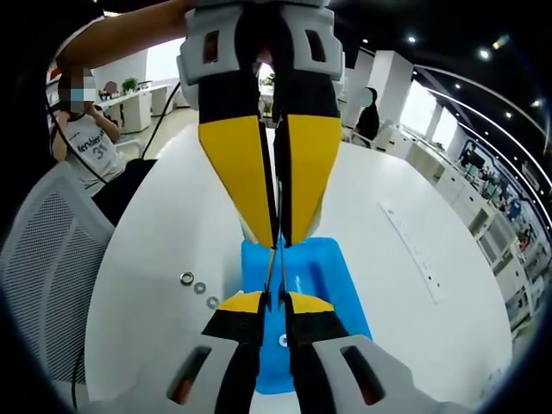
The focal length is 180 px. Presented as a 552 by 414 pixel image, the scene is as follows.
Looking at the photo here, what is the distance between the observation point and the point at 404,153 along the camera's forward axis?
2403mm

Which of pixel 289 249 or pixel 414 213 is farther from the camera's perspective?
pixel 414 213

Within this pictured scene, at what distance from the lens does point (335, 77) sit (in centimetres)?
6.0

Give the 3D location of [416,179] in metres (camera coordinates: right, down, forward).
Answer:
(0.653, -0.146, 0.673)

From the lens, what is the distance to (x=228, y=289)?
0.675 ft

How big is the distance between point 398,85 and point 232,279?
486.0cm

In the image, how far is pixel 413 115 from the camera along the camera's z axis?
3.29 metres

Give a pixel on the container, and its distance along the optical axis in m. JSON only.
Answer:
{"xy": [320, 276], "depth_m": 0.237}

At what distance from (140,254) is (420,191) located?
0.88 meters

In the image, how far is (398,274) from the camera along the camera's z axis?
0.27 metres

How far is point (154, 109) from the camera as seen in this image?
9.324ft

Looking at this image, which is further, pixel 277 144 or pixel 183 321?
pixel 183 321

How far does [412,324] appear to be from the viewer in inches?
7.45

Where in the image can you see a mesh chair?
(53, 260)

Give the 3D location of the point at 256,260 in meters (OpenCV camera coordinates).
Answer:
(-0.027, 0.064, 0.227)

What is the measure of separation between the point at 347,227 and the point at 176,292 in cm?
30.7

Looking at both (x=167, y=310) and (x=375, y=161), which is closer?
(x=167, y=310)

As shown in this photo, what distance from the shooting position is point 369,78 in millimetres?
3110

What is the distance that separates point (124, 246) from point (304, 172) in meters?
0.29
